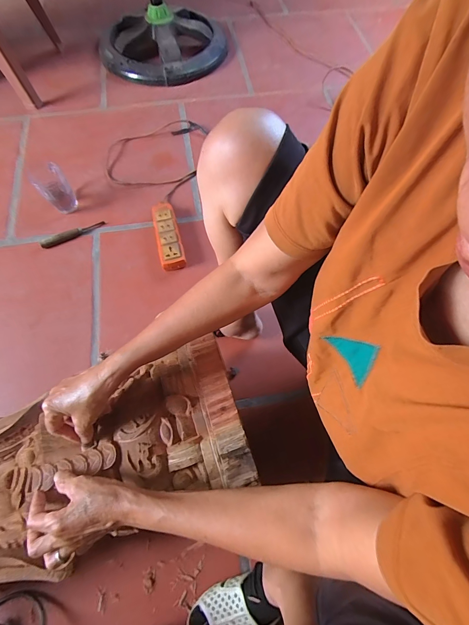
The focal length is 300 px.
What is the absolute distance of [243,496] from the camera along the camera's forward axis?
0.333 meters

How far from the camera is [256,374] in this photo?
672 mm

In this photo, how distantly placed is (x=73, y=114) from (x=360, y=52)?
3.708 feet

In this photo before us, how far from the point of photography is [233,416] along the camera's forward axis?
1.405 ft

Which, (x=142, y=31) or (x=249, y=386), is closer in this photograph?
(x=249, y=386)

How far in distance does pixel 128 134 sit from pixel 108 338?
2.269ft

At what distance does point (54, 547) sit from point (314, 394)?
36.4 cm

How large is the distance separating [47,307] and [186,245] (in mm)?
375

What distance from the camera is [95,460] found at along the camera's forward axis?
420mm

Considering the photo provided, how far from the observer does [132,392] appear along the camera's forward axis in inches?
18.58

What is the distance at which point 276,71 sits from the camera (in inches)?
43.18

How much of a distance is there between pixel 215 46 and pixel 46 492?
1.429 metres

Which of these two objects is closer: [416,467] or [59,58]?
[416,467]

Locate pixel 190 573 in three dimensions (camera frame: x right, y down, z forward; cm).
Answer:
(-7.8, 46.4, 53.1)

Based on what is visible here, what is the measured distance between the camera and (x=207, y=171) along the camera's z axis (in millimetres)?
357

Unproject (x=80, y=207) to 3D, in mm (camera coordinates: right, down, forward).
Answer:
(-451, -310, 879)

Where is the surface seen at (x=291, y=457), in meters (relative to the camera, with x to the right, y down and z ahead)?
(0.109, 0.275, 0.567)

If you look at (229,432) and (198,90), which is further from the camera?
(198,90)

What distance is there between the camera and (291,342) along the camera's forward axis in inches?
18.88

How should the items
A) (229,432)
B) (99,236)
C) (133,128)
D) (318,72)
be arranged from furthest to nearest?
(318,72), (133,128), (99,236), (229,432)

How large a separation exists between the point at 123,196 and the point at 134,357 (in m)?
0.662

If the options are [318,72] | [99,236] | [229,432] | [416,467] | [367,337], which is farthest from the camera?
[318,72]

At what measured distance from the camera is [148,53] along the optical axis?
1.213 metres
